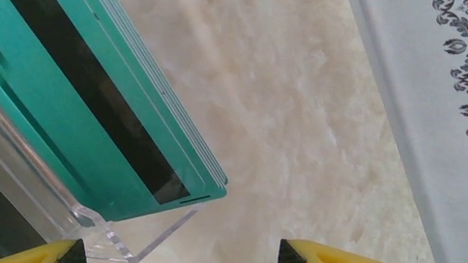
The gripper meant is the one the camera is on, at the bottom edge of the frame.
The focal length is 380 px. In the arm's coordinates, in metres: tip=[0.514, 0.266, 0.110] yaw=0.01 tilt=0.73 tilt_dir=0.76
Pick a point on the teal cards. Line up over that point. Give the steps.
Teal cards: pixel (94, 92)
Going straight down, the gripper lands at: (111, 219)
Error right in the image ≈ -0.012 m
Error up in the image ≈ 0.042 m
Image right, in the arm's axes = (cos(yaw), sin(yaw)) = (cos(0.01), sin(0.01)) = (1.000, 0.010)
Image up, in the arm's axes = (-sin(yaw), cos(yaw)) = (-0.010, 1.000)
Move = error right × image right + error up × image up = -0.012 × (1.000, 0.010) + 0.042 × (-0.010, 1.000) = (-0.012, 0.042) m
Target = tip + move = (0.514, 0.266) + (-0.012, 0.042) = (0.502, 0.308) m
Distance to move = √((-0.012)² + 0.042²) = 0.044 m
Lined up already (within 0.02 m)? 0.044 ≥ 0.02, so no
